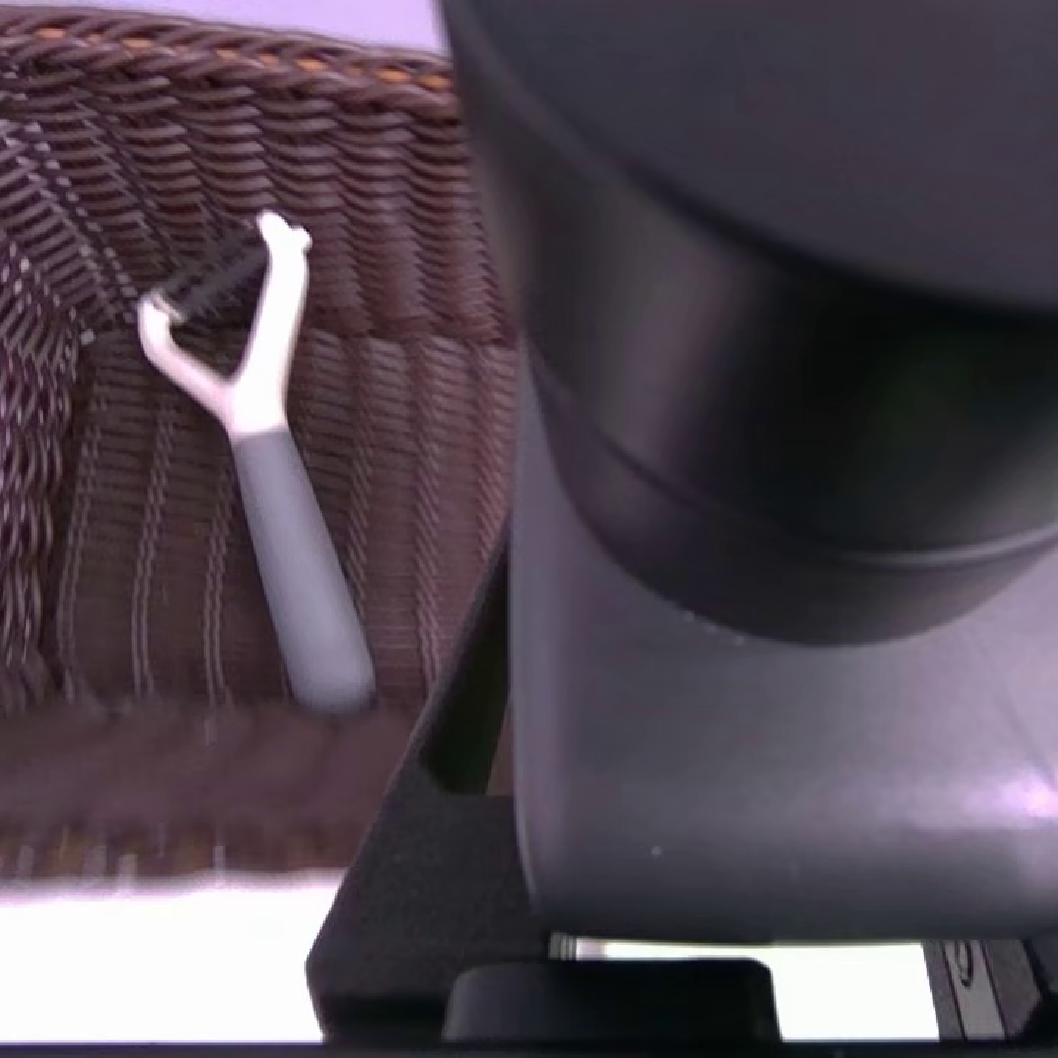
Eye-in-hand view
Not the length, the width: how wide is the grey handle? (in centimetres) No need to be exact. Just the number.
2

What's the depth of the grey handle in this frame? (in centimetres) No need to be exact. Just the number.
27

The grey handle, length end to end? (in centimetres) No need to be exact. Just the number.
8

